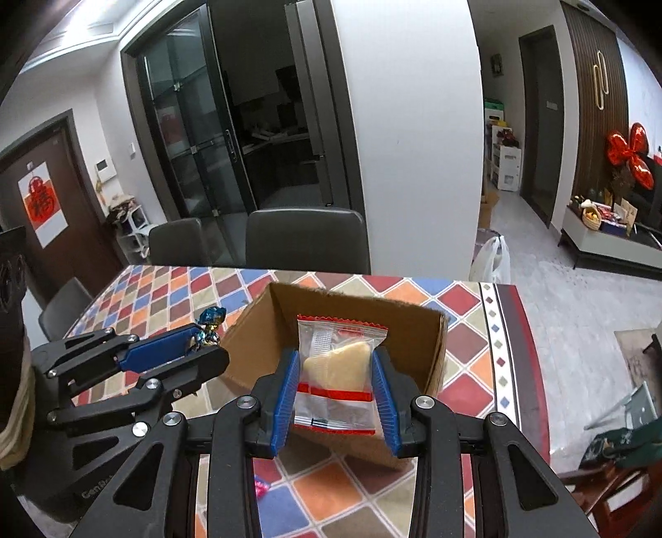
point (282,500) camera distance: 23.7 cm.
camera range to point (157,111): 116.5 cm.
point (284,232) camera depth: 67.0 cm.
